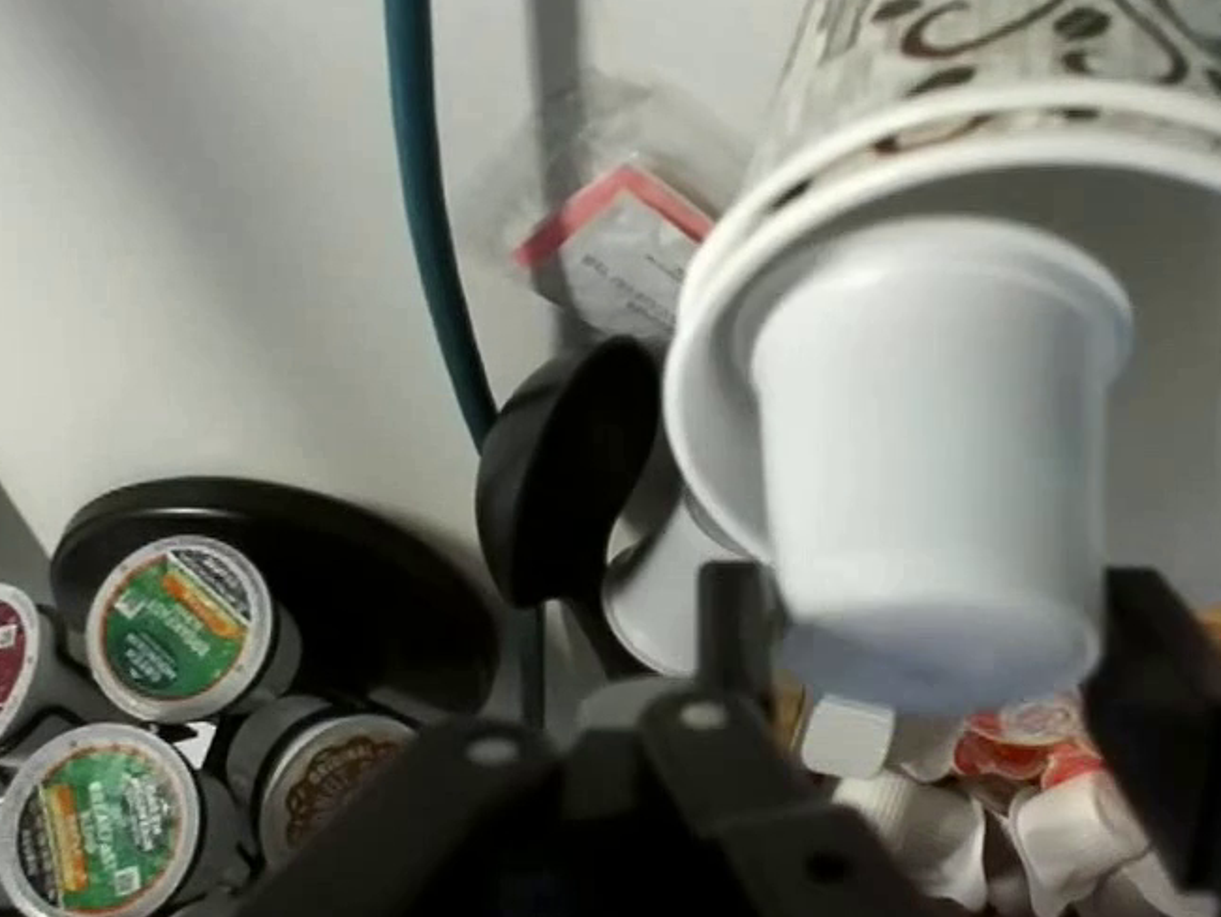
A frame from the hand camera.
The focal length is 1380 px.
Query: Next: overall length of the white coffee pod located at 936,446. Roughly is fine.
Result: 6 centimetres
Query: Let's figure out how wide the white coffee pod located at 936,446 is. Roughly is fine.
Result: 4 centimetres
